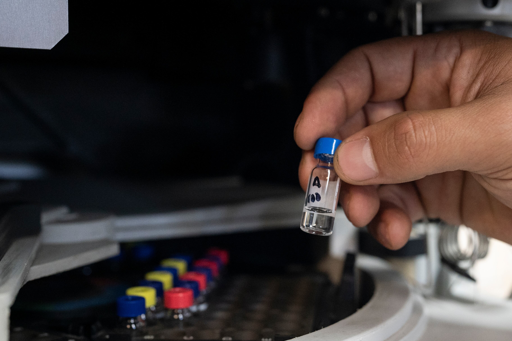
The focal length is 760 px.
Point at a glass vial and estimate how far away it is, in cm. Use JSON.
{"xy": [322, 190], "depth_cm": 26.0}
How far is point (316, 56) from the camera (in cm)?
38.8
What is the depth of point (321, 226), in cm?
26.8
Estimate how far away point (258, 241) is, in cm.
34.5
